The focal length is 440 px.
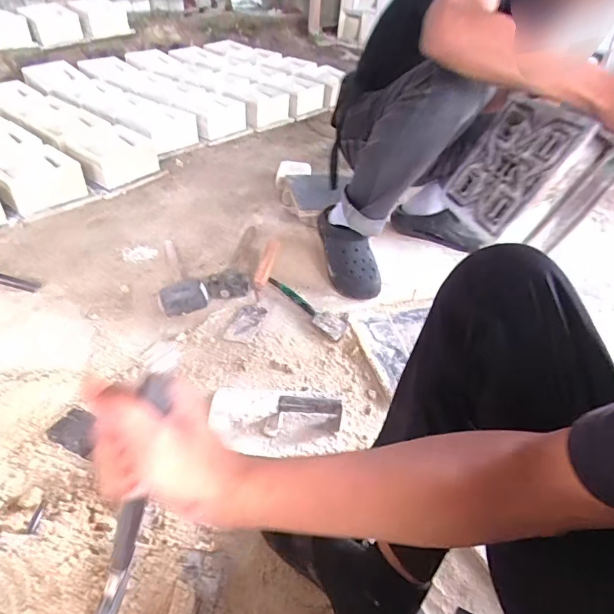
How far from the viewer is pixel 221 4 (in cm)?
201.3

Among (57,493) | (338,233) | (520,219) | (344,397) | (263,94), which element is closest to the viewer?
(57,493)

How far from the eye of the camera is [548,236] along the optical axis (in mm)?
760

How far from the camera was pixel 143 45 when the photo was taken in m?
1.873

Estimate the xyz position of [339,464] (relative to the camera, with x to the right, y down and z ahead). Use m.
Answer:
(0.023, 0.113, 0.316)

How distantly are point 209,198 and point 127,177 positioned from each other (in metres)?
0.303

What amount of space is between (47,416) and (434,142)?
0.856m

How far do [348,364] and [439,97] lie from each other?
0.498m

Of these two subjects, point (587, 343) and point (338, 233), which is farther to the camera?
point (338, 233)

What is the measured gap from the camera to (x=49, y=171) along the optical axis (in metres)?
1.218

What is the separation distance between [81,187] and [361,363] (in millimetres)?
951

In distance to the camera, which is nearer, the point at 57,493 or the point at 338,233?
the point at 57,493

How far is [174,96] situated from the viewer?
159.9 cm

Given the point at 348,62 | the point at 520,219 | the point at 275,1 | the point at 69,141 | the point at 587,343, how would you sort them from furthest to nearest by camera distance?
the point at 348,62
the point at 275,1
the point at 69,141
the point at 520,219
the point at 587,343

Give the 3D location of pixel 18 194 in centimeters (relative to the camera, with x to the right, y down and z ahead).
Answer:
(-77.5, -30.4, 118.0)

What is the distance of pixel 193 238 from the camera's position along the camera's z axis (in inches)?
45.86

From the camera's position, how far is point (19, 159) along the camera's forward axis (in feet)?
4.022

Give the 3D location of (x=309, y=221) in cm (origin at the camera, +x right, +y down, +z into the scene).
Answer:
(0.6, -22.7, 116.1)

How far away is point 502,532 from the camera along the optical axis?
332 millimetres

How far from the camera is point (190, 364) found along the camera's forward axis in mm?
856

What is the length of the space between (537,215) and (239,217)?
30.34 inches

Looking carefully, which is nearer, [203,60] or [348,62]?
[203,60]

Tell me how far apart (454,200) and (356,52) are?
1.876m
